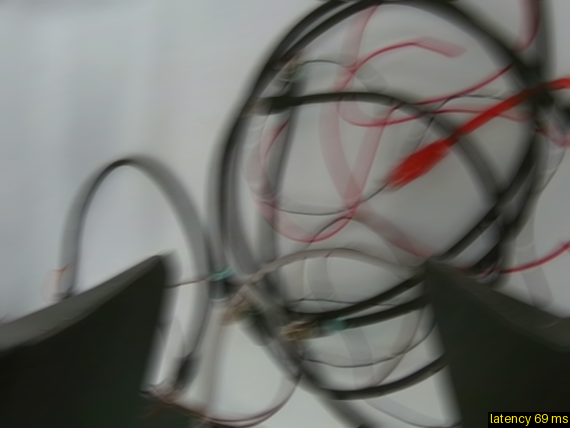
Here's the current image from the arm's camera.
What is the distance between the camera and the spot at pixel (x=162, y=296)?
14.0 cm

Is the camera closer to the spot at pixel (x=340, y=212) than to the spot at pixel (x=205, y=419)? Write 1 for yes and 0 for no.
1

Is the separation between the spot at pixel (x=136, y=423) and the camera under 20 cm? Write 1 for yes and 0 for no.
1

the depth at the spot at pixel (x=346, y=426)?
31.0 cm

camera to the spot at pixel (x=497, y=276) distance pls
23.2 cm

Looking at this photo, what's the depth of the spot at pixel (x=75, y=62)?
46.5 cm

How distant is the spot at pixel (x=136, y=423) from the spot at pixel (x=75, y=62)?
44.9 cm

